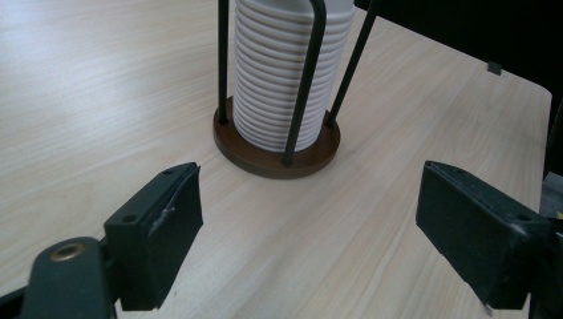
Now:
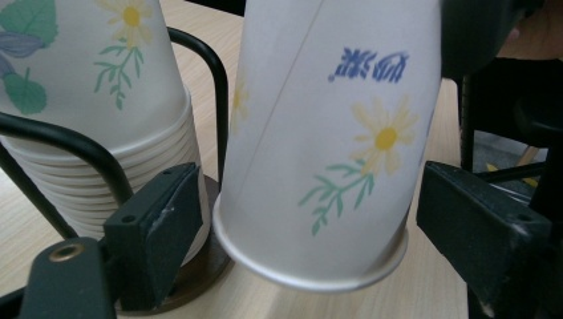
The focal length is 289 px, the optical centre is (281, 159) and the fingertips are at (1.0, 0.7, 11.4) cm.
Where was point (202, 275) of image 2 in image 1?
[319, 158]
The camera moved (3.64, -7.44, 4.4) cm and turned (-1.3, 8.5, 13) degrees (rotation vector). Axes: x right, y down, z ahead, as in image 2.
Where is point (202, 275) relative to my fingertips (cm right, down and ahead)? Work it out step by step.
In image 1: (319, 158)
Lens distortion: small
Corrected for the turn = (319, 158) rotated by (1.3, -8.5, -13) degrees = (274, 148)
Disparity in y = 148 - 275 = -127 px
Pixels from centre = 148 - 159 = -11 px
Depth = (focal length × move down - pixels from centre × move ahead) / disparity = (289 × (-7.44) - (-11) × 4.4) / (-127) = (-2150.16 - (-48.4)) / (-127) = -2101.76 / (-127) = 16.5 cm
Right of the camera = (x - centre x) × depth / focal length = (202 - 281) × 16.5 / 289 = -4.5 cm
Down from the camera = (y - centre y) × depth / focal length = (275 - 159) × 16.5 / 289 = 6.6 cm
From the fingertips = (right, down, depth) - fingertips = (-4.5, 6.6, 16.5) - (1.0, 0.7, 11.4) = (-5.5, 5.9, 5.1) cm
Would closing now pinch that exact spot? no
